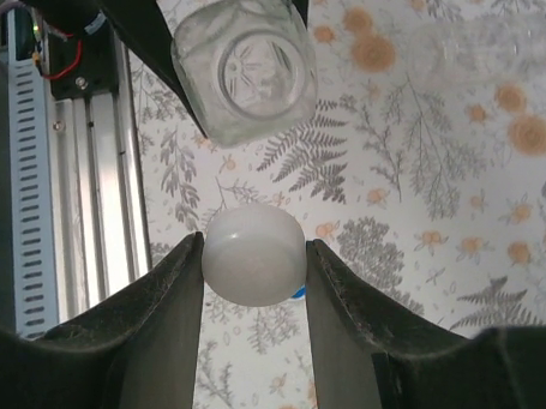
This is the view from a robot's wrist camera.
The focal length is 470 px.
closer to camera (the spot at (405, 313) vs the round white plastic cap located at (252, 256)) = spot at (405, 313)
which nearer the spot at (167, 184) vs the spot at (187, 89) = spot at (187, 89)
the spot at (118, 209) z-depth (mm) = 457
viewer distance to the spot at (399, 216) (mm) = 443
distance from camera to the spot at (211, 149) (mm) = 468
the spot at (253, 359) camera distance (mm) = 416
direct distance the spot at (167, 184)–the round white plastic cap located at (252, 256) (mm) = 340
